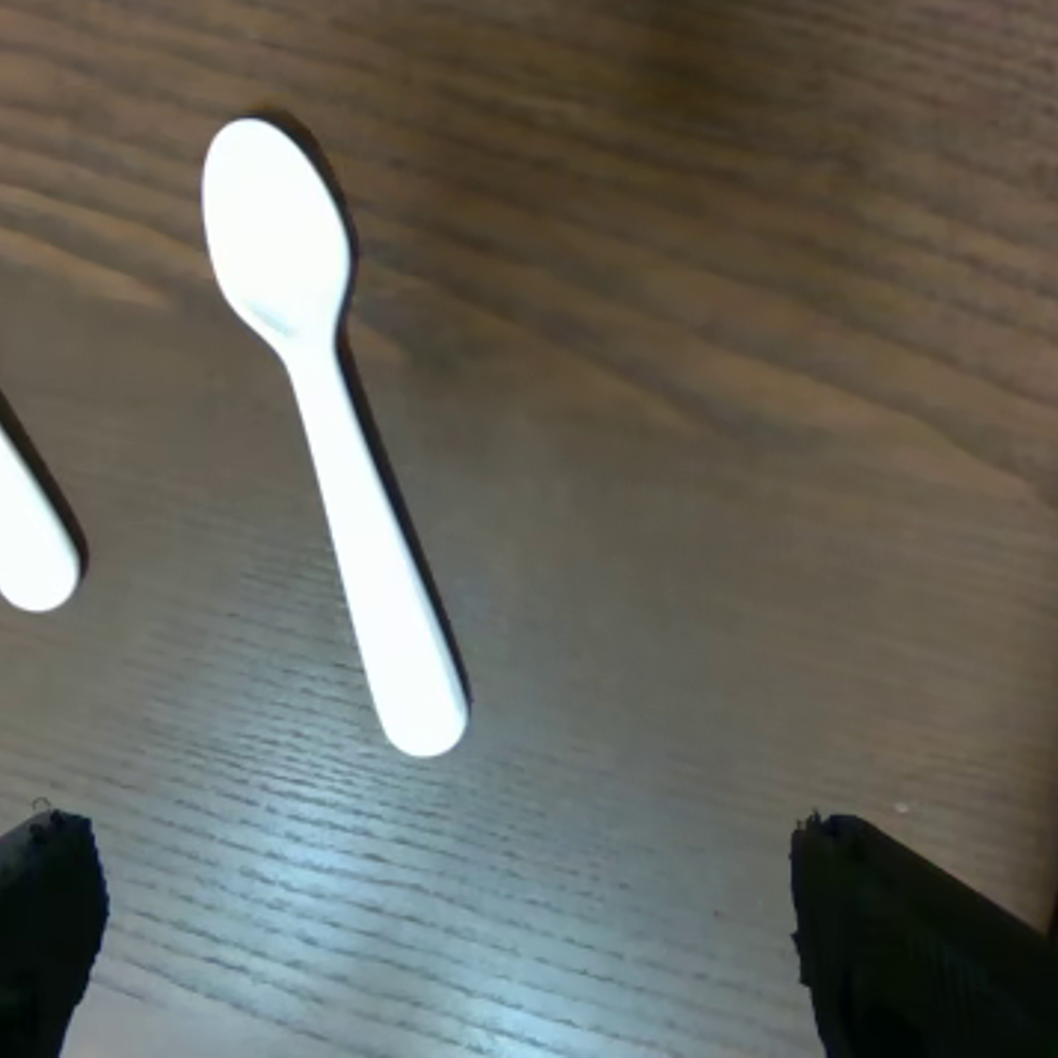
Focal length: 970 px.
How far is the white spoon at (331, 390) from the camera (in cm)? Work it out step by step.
Real size ≈ 16.3 cm
Edge pixels: (240, 117), (450, 747)
Apparent size = √((450 − 240)² + (747 − 117)²) = 664 px
Distance from the camera = focal length × real size / apparent size = 970 × 16.3 / 664 = 23.8 cm
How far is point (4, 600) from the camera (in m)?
0.251
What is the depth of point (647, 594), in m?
0.244
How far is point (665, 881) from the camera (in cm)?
25.0
